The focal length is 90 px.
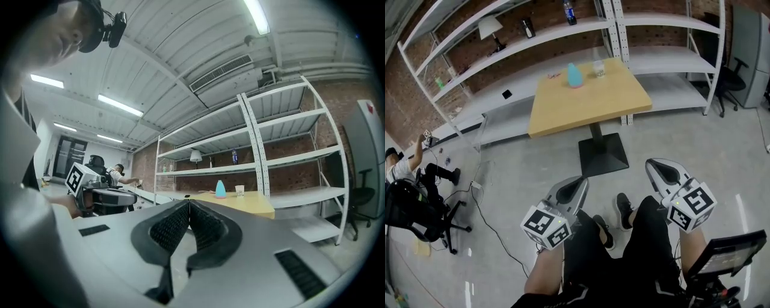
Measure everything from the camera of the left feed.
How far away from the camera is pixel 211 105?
1.983 metres

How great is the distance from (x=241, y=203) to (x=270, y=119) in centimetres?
164.7

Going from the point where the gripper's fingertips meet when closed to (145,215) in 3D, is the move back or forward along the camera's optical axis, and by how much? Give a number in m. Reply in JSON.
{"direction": "back", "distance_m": 0.043}

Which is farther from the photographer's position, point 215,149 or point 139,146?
point 139,146

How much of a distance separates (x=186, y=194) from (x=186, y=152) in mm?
793

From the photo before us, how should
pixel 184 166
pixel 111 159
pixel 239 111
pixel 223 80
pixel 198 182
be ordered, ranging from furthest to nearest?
pixel 111 159 → pixel 184 166 → pixel 198 182 → pixel 223 80 → pixel 239 111

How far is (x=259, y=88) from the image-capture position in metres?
1.288

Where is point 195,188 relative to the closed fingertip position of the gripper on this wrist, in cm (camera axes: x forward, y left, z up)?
(188.1, -11.4, -70.9)

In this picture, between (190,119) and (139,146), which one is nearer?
(190,119)

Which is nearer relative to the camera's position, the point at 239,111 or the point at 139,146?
the point at 239,111

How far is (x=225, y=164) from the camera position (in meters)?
1.668

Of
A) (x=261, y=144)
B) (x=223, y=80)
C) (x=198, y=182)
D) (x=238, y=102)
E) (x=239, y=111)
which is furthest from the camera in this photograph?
(x=198, y=182)

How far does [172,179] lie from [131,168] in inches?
173.43

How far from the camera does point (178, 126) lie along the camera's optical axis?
9.504ft

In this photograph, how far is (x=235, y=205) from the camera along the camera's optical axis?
439mm

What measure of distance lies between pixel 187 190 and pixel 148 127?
8.311 ft

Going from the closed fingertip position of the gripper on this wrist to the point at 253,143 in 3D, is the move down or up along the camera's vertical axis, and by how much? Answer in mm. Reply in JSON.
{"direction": "up", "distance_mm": 183}

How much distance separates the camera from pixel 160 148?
11.098 ft

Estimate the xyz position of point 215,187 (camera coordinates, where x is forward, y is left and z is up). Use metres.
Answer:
(1.695, -0.481, -0.623)

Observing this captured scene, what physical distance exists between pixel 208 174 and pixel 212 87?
1762 mm

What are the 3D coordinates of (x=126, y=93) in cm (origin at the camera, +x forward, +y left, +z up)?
(174.5, 160.5, 154.9)

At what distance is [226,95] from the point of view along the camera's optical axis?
1.663m

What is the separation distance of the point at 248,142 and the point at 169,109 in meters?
2.272

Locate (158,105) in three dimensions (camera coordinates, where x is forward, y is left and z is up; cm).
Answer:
(233.8, 91.4, 139.8)

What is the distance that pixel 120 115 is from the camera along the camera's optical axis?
228.8cm

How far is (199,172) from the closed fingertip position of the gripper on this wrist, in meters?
1.145

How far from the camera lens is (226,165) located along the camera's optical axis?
1.647 metres
